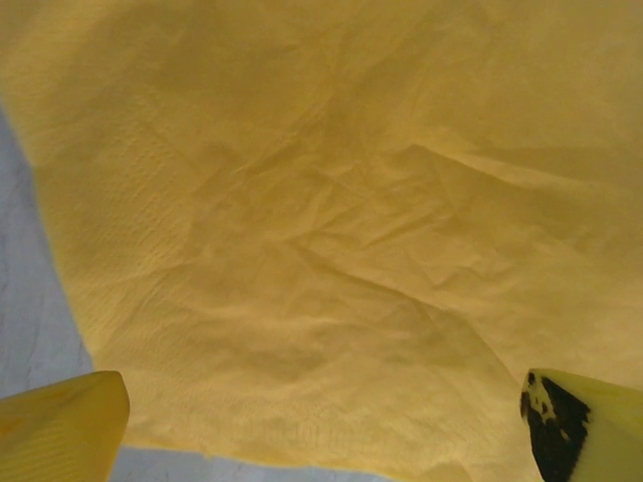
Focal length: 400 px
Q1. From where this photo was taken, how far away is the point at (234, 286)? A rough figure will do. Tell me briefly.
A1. Somewhere near 11 centimeters.

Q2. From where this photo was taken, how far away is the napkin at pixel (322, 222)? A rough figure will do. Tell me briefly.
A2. Somewhere near 10 centimeters.

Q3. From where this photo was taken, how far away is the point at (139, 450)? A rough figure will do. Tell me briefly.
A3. Somewhere near 15 centimeters.

